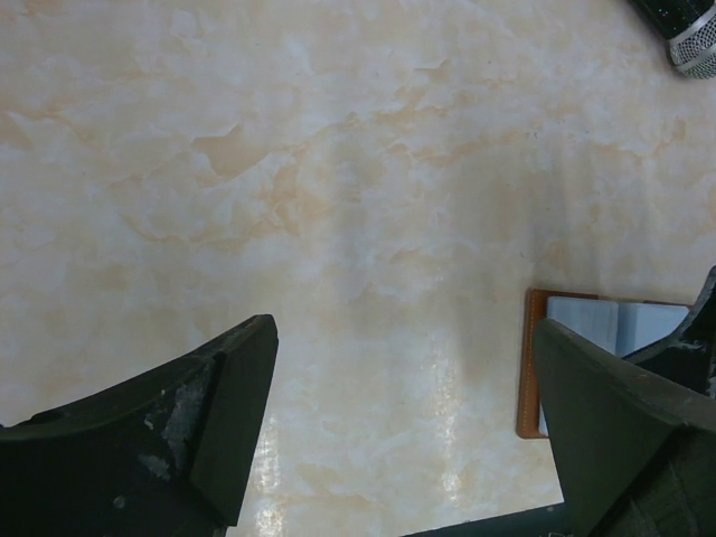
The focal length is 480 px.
Of point (439,140) and point (83,210), the one with the larger depth is point (439,140).
Point (33,29) has a depth from the camera of 27.5cm.
Point (112,484) sits 7.0cm from the camera.
The offset in depth of point (669,201) relative to point (337,205) is 5.9cm.
